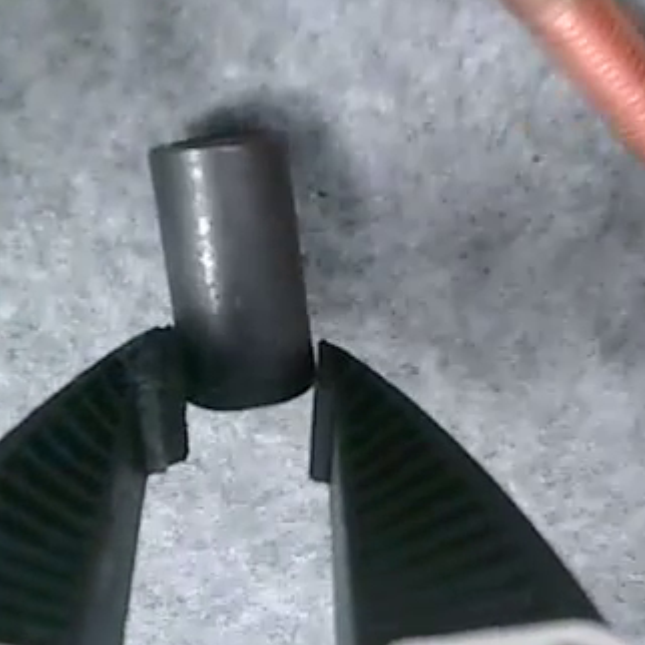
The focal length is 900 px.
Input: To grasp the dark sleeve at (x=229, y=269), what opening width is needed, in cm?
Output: 1.7 centimeters
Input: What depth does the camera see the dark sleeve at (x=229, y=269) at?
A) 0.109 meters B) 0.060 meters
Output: A
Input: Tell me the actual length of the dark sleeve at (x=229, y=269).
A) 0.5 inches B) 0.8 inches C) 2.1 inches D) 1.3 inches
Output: D
